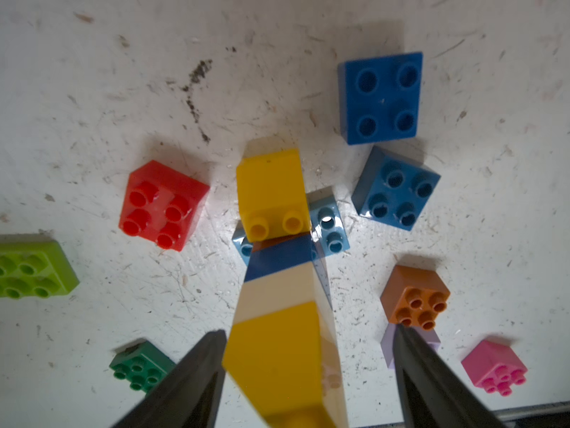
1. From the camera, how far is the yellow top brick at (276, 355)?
Roughly 7.2 centimeters.
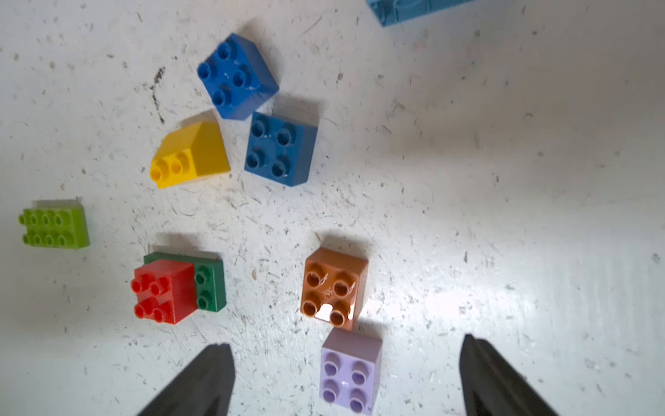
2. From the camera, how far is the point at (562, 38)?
Roughly 13.2 centimeters.
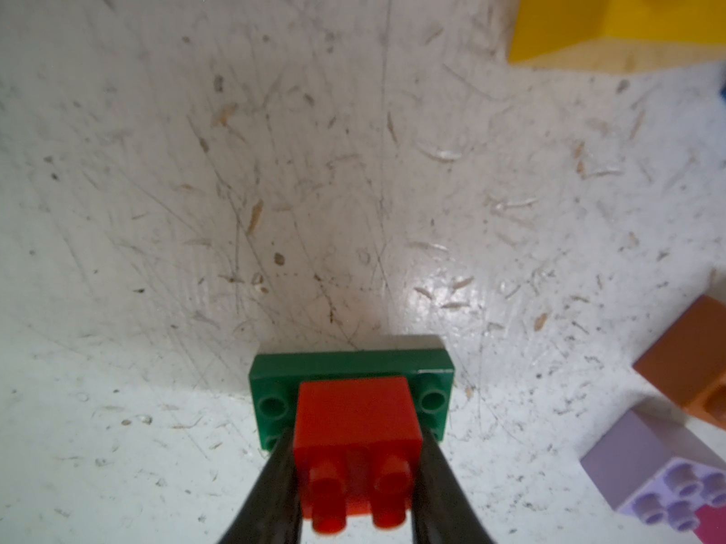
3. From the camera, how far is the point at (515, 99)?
Roughly 7.3 centimeters.
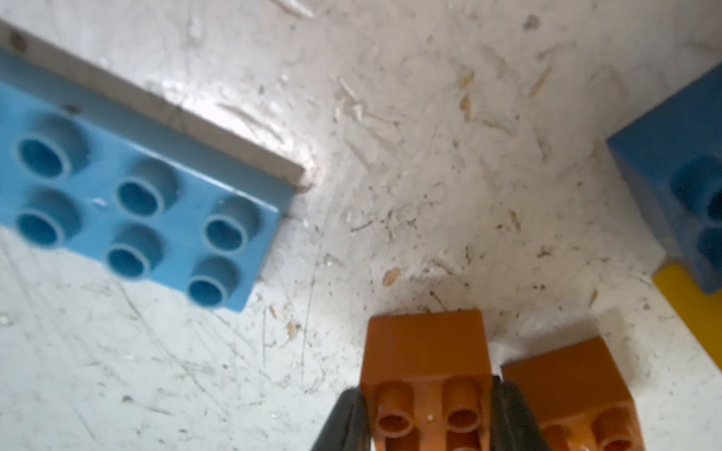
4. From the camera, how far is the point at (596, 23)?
Roughly 6.4 centimeters.
